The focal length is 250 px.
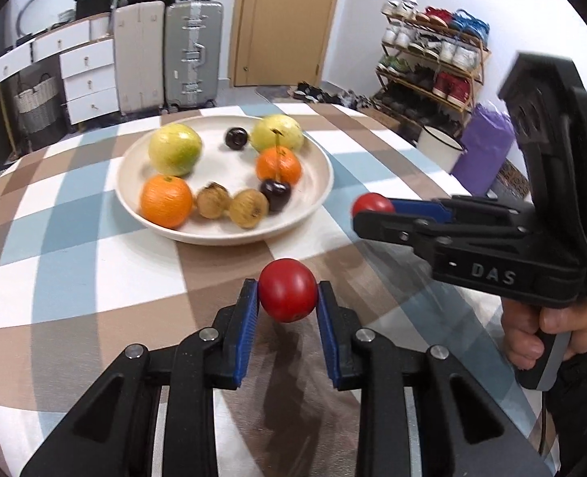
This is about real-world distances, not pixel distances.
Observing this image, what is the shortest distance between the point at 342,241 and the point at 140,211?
160 millimetres

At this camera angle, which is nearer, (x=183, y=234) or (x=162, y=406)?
(x=162, y=406)

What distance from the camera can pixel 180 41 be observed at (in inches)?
37.59

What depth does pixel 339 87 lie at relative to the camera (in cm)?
199.9

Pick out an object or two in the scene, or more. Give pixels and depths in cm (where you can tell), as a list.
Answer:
- shoe rack (435, 65)
- cream plate (314, 203): 19.3 cm
- red tomato (287, 294): 11.1 cm
- white bucket (440, 147): 95.8 cm

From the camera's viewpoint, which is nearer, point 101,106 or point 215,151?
point 215,151

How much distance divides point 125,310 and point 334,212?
18.5cm

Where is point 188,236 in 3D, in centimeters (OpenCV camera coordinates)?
(-6.4, -0.1, 14.3)

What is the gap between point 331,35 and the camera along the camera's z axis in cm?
174.4

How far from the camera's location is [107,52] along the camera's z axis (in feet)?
2.523

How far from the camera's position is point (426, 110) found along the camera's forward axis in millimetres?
1248

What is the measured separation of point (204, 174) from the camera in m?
0.223

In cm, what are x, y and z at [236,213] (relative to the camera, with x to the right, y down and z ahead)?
(-3.9, -1.7, 16.9)

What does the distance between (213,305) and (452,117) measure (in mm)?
1642

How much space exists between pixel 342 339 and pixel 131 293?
0.438 ft

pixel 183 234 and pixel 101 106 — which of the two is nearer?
pixel 183 234

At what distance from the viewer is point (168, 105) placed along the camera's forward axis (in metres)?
1.239

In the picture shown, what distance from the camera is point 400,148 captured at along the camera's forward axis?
35.6 centimetres
